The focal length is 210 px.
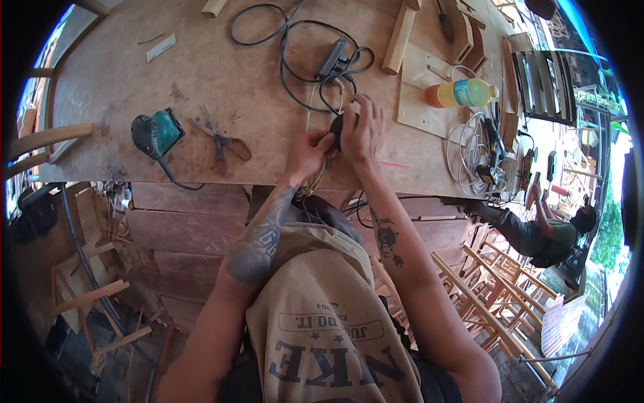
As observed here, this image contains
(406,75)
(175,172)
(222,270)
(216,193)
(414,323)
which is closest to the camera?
(414,323)

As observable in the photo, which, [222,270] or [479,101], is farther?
[479,101]

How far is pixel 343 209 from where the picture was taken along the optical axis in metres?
1.39

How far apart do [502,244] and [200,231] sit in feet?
11.58

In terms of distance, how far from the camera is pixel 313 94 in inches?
18.57

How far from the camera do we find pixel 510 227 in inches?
42.20

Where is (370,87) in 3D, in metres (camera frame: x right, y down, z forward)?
(0.130, -0.307, 0.503)

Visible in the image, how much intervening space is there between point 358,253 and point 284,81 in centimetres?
47.9

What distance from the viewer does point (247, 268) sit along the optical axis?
33.0 centimetres

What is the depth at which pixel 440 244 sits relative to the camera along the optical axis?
5.704 ft

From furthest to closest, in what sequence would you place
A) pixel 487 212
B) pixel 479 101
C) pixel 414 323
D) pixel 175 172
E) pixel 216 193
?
pixel 216 193 → pixel 487 212 → pixel 175 172 → pixel 479 101 → pixel 414 323

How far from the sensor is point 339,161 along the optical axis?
550 millimetres

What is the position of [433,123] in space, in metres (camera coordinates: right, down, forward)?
(0.353, -0.242, 0.569)

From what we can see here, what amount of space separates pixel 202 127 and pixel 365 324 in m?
0.54

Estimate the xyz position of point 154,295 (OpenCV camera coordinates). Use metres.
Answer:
(-1.589, 0.909, 1.276)

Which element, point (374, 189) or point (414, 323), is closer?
point (414, 323)

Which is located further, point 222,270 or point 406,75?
point 406,75

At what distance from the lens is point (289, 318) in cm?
23.2

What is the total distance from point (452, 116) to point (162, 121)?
861 mm

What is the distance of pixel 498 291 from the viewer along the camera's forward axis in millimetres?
1314

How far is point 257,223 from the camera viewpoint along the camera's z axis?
14.44 inches

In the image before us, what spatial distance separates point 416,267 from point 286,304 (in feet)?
0.76

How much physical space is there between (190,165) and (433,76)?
0.78 meters
